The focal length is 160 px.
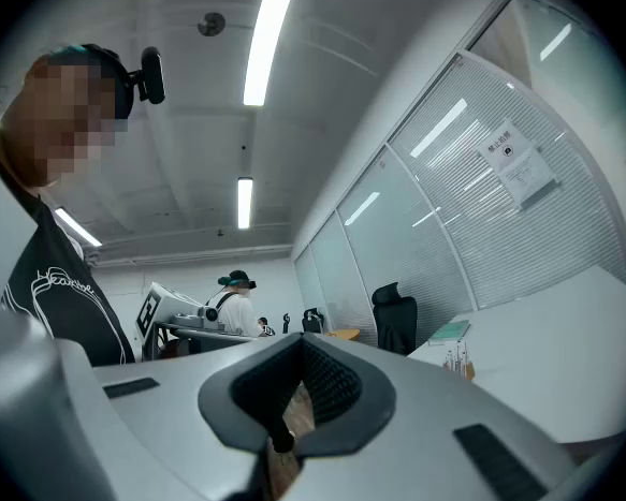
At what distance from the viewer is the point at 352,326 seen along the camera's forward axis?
2.214 meters

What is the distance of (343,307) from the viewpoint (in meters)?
2.405

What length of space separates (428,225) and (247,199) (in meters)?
2.363

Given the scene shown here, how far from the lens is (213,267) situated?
3720mm

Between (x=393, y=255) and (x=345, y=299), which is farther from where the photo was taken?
(x=345, y=299)

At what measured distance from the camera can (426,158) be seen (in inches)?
42.83

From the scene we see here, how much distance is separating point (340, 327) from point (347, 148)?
105.68 inches

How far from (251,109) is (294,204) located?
2.239m

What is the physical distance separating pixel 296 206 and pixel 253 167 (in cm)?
133.4

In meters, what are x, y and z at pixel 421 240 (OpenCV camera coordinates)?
(0.930, -0.088, 1.249)

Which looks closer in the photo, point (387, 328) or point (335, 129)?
point (387, 328)

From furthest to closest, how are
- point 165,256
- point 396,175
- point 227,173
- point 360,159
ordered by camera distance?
1. point 165,256
2. point 227,173
3. point 360,159
4. point 396,175

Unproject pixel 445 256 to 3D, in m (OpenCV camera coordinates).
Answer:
(1.028, 0.043, 1.067)

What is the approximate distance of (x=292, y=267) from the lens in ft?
14.361

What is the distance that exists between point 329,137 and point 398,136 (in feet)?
4.377

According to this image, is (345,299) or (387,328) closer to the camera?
(387,328)

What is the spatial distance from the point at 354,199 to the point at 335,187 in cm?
45.3

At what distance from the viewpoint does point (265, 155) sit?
8.276 feet

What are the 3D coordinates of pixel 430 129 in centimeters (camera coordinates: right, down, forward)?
(96.5, -99.9, 99.0)

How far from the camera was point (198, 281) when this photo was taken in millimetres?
3453

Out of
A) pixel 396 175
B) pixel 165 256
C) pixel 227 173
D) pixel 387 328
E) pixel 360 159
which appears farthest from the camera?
pixel 165 256

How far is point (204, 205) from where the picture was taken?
3.151 metres

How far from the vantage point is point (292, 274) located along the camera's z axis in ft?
14.071
